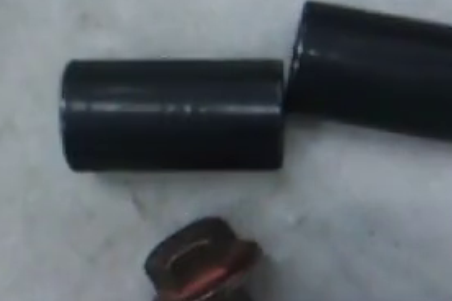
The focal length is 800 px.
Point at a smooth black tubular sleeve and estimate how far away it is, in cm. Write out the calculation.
Position in the image: (158, 115)
Endpoints: (59, 116), (282, 116)
Size in the image = 282 − 59 = 223 px
True size ≈ 3.1 cm
Distance from the camera = focal length × true size ÷ size in the image = 800 × 3.1 ÷ 223 = 11.1 cm
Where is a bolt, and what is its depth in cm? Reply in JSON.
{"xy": [197, 270], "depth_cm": 11.8}
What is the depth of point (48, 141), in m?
0.128
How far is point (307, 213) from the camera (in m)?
0.129
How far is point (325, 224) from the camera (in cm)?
12.9
